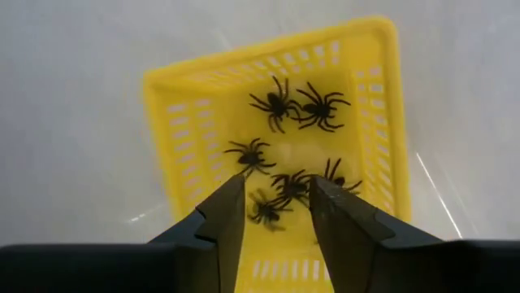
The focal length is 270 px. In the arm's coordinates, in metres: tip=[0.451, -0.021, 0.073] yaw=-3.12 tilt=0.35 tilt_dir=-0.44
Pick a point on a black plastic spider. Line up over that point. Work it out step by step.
Black plastic spider: pixel (279, 106)
Where the gripper would land: (305, 155)
Error right in the picture: about -0.016 m
Error up in the picture: about 0.031 m
Picture right, in the arm's axes = (cos(yaw), sin(yaw)) = (cos(-3.12), sin(-3.12)) = (-1.000, -0.022)
Picture up, in the arm's axes = (-sin(yaw), cos(yaw)) = (0.022, -1.000)
Move = error right * picture right + error up * picture up = -0.016 * (-1.000, -0.022) + 0.031 * (0.022, -1.000) = (0.017, -0.031) m
Goal = tip + move = (0.451, -0.021) + (0.017, -0.031) = (0.468, -0.052) m
Distance to move = sqrt(0.017^2 + (-0.031)^2) = 0.035 m
Lined up before moving (within 0.02 m)? 0.035 >= 0.02, so no
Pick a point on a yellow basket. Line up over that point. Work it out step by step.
Yellow basket: pixel (342, 57)
Where the gripper would land: (305, 155)
Error right in the picture: about 0.019 m
Error up in the picture: about 0.057 m
Picture right, in the arm's axes = (cos(yaw), sin(yaw)) = (cos(-3.12), sin(-3.12)) = (-1.000, -0.022)
Picture up, in the arm's axes = (-sin(yaw), cos(yaw)) = (0.022, -1.000)
Move = error right * picture right + error up * picture up = 0.019 * (-1.000, -0.022) + 0.057 * (0.022, -1.000) = (-0.018, -0.057) m
Goal = tip + move = (0.451, -0.021) + (-0.018, -0.057) = (0.433, -0.078) m
Distance to move = sqrt((-0.018)^2 + (-0.057)^2) = 0.060 m
Lined up before moving (within 0.02 m)? 0.060 >= 0.02, so no
